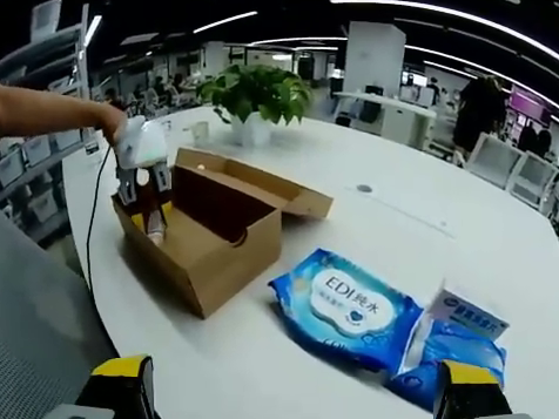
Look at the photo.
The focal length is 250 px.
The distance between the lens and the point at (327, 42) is 5068 mm.
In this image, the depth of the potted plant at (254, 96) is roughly 717 mm.
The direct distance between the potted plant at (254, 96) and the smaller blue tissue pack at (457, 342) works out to 770 mm.
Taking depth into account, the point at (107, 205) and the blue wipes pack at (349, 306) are 606 mm apart.
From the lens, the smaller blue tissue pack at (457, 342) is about 180 mm away.
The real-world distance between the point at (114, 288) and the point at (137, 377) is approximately 326 mm.
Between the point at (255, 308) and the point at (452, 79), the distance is 6795 mm.
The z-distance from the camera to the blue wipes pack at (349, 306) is 263 mm.
